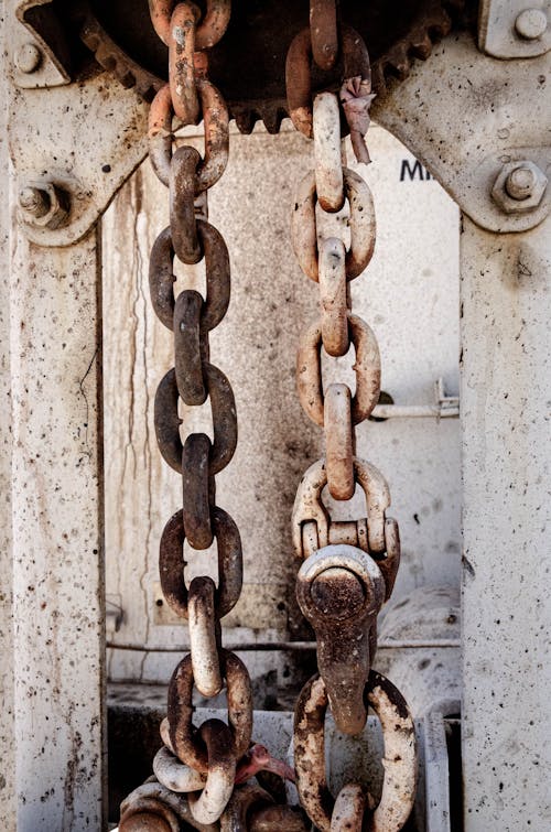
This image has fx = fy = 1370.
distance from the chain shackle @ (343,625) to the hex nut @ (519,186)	12 inches.
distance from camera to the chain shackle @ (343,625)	28 inches.
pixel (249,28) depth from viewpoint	34 inches.
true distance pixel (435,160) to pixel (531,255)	3 inches.
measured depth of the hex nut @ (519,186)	33 inches.
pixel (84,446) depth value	37 inches.
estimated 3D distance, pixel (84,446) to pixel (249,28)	12 inches.
